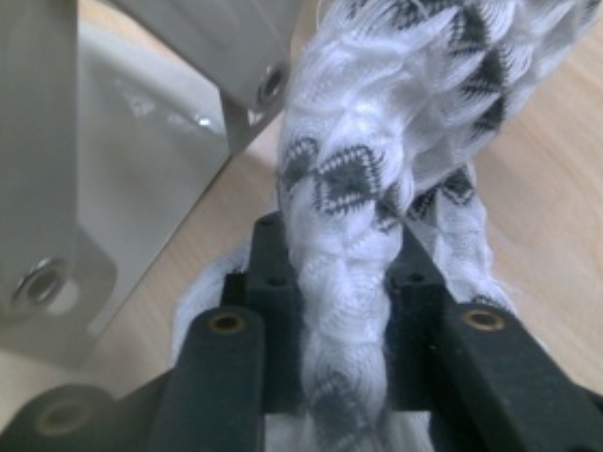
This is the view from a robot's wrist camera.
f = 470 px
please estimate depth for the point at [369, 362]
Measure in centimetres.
6.9cm
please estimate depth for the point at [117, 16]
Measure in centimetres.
15.1cm
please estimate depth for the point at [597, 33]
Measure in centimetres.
15.6cm
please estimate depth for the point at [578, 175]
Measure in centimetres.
13.2cm
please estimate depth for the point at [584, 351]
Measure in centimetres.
11.1cm
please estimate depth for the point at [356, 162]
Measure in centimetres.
7.4cm
